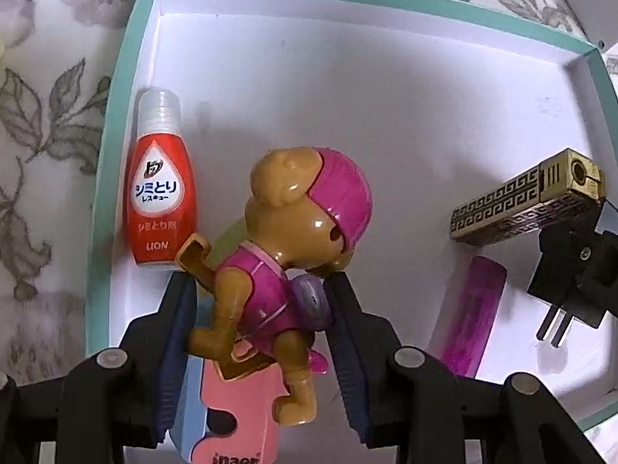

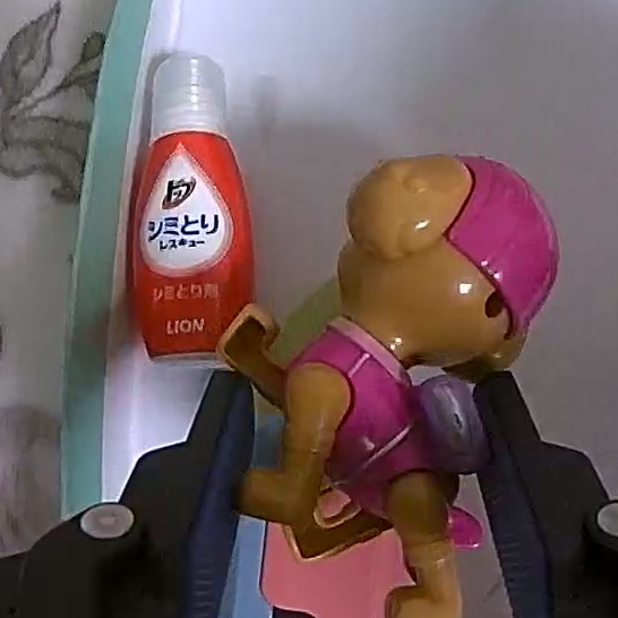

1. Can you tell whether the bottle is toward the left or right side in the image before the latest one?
left
